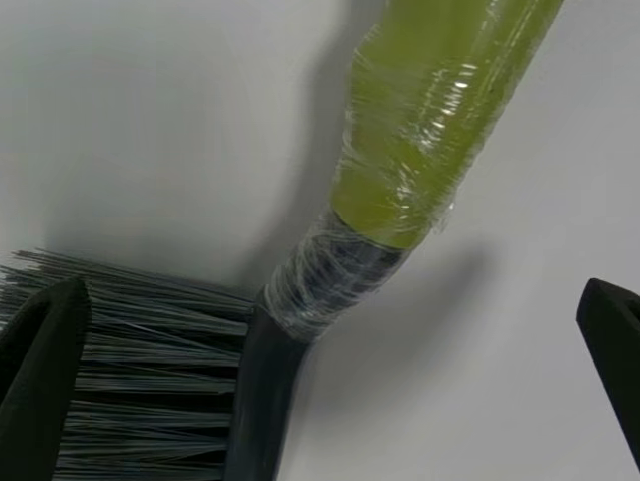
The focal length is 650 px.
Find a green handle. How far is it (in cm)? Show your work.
Position in the image: (442, 56)
Edge pixels: (364, 39), (499, 113)
Apparent size = √((499 - 364)² + (113 - 39)²) = 154 px
True size ≈ 2.7 cm
Depth = focal length × true size / apparent size = 650 × 2.7 / 154 = 11.4 cm
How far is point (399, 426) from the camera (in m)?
0.196
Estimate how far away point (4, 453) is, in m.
0.082
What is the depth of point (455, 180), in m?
0.119
